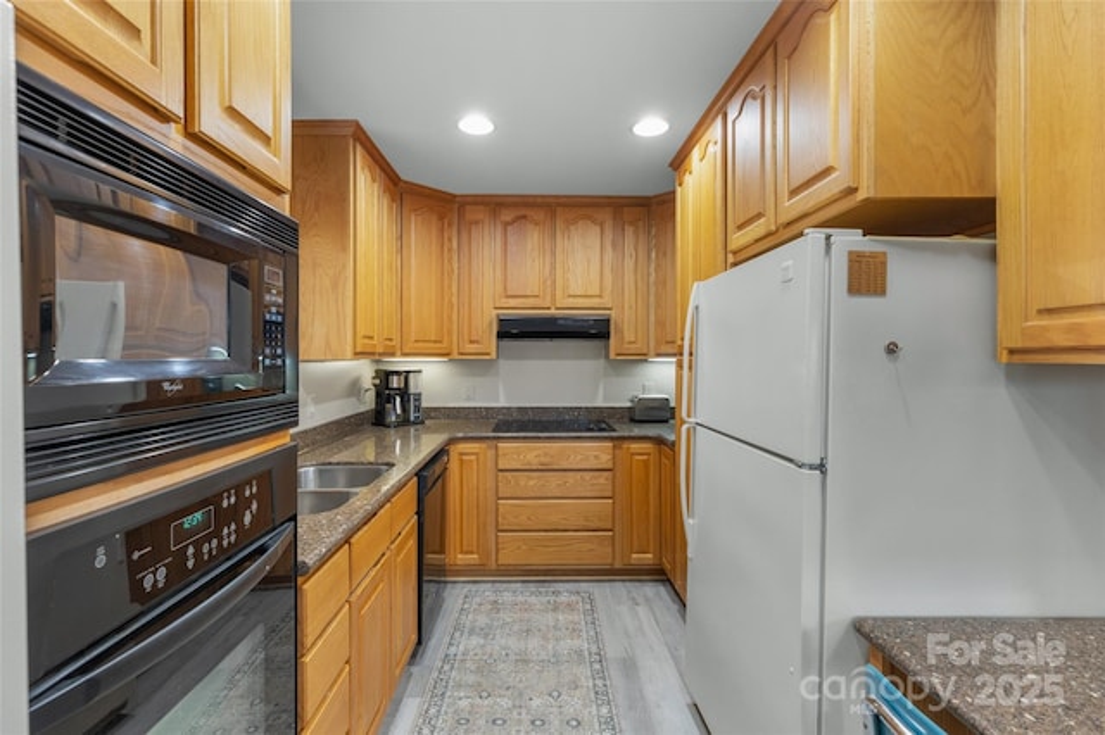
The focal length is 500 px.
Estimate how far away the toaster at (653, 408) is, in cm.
346.7
